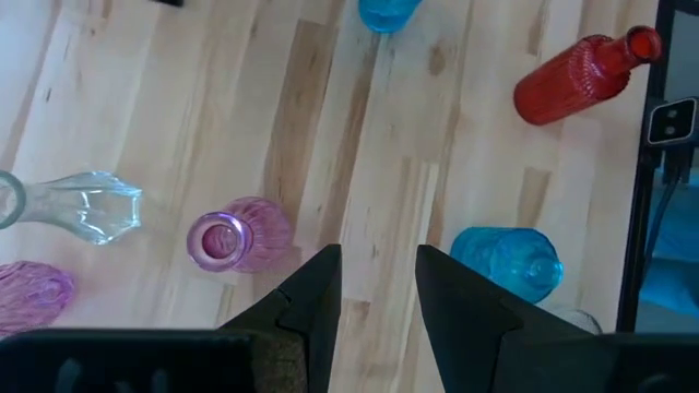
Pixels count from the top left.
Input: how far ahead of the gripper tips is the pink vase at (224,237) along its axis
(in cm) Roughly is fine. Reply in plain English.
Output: The along-axis distance from the fingertips to the pink vase at (224,237) works out to 8 centimetres.
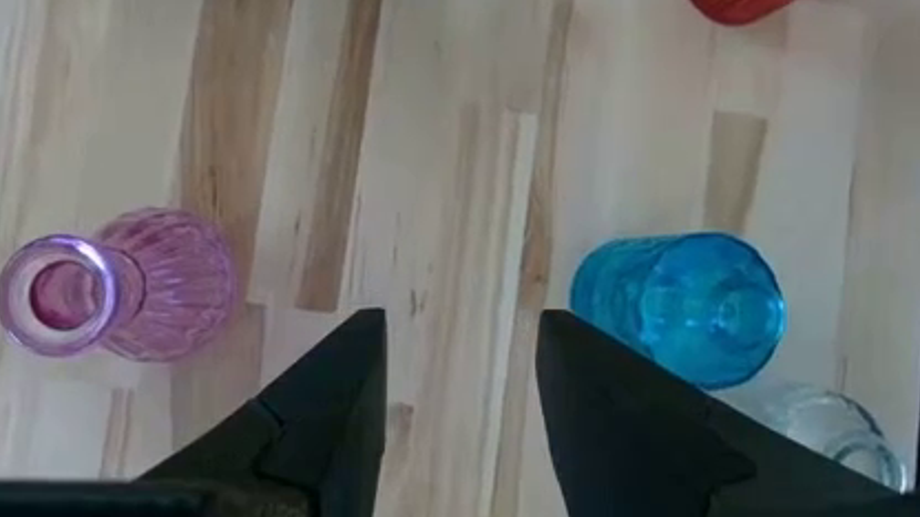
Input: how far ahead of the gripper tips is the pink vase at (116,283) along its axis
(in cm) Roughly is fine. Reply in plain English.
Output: The along-axis distance from the fingertips to the pink vase at (116,283) works out to 9 centimetres.
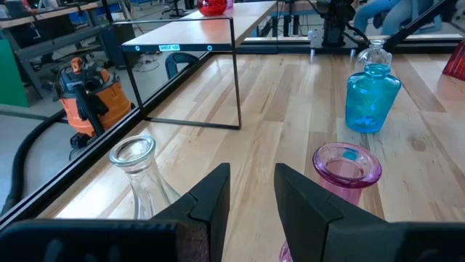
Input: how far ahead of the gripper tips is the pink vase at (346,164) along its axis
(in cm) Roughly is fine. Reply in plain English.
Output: The along-axis distance from the fingertips to the pink vase at (346,164) works out to 2 centimetres.
